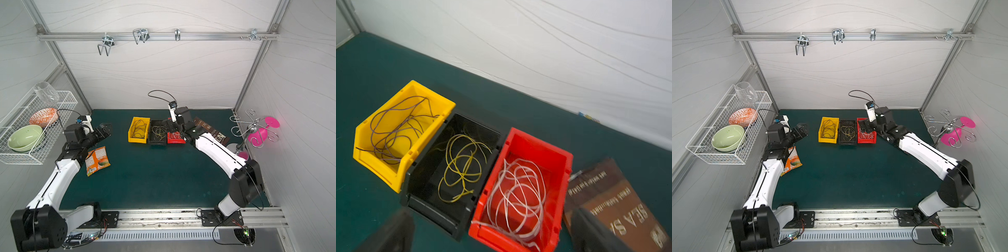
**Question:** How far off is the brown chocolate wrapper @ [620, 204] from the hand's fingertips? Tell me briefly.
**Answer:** Right now, the brown chocolate wrapper @ [620, 204] is 35.7 cm from the gripper tips.

